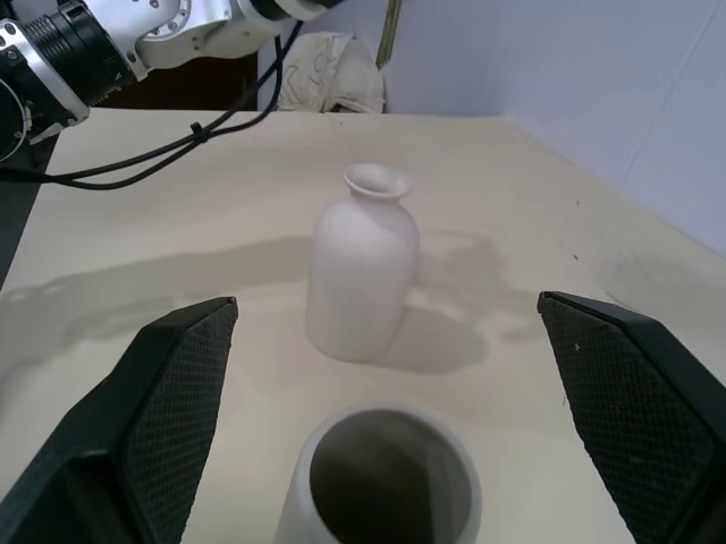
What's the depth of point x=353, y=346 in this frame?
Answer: 333mm
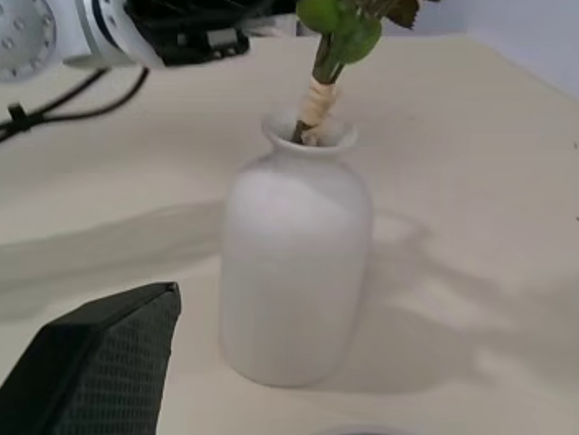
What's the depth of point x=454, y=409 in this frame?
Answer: 343mm
